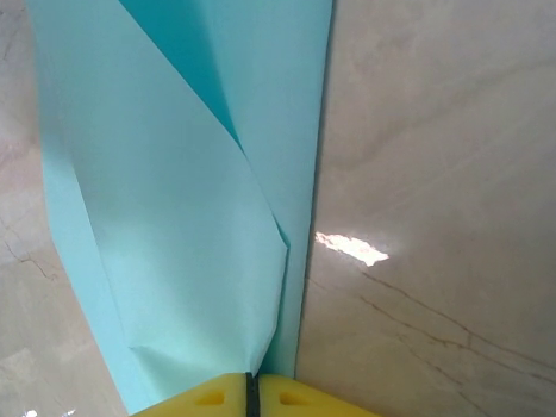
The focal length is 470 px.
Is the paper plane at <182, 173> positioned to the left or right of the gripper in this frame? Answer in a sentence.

Relative to my fingers, the paper plane at <182, 173> is on my left.

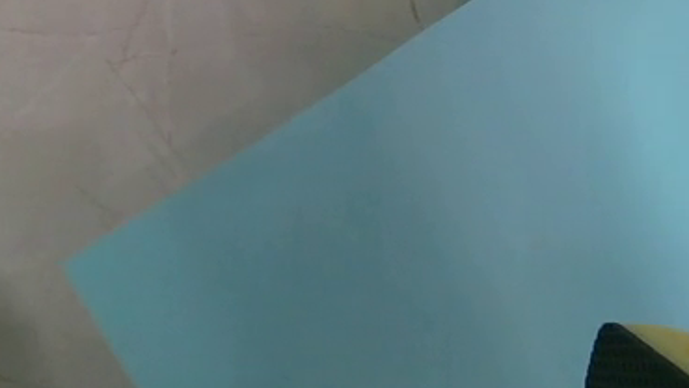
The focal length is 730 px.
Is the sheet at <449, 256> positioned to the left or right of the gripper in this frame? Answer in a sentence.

Relative to my fingers, the sheet at <449, 256> is on my right.

